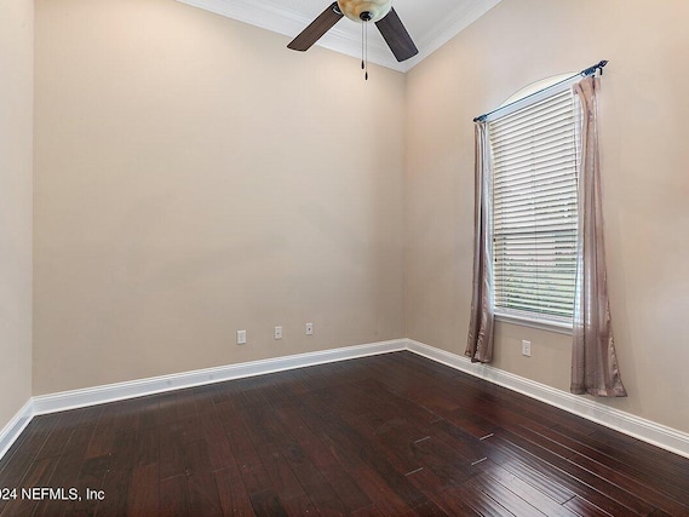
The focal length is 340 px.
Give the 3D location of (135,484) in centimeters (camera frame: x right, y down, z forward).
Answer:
(-106, 115, 177)

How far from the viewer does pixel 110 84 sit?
9.13ft

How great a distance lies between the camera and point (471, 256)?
325 centimetres

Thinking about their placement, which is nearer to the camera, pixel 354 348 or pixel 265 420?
pixel 265 420

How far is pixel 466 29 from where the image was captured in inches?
128

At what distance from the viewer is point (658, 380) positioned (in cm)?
196

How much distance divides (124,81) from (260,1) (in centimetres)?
144

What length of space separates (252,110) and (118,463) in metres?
2.93

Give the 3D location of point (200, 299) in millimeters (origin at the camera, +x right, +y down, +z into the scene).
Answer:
(-1283, 370, 3097)

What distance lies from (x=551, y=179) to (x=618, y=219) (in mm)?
576

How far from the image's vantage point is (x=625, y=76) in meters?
2.08

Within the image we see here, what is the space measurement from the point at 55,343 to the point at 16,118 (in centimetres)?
159

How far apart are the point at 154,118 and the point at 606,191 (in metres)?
3.51

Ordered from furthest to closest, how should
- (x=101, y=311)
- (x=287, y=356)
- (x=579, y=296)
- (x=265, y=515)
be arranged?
(x=287, y=356) → (x=101, y=311) → (x=579, y=296) → (x=265, y=515)

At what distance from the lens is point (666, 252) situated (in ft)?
6.29

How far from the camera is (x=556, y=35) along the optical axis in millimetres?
2482

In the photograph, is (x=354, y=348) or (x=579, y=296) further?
(x=354, y=348)

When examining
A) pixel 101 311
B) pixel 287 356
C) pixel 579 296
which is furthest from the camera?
pixel 287 356

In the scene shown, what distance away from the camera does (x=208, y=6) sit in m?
3.10

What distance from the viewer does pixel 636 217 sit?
205 centimetres

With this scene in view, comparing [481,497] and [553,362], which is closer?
[481,497]

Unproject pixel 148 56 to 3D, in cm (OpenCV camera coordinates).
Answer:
(-163, -169, 290)

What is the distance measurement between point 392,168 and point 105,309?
10.4 feet
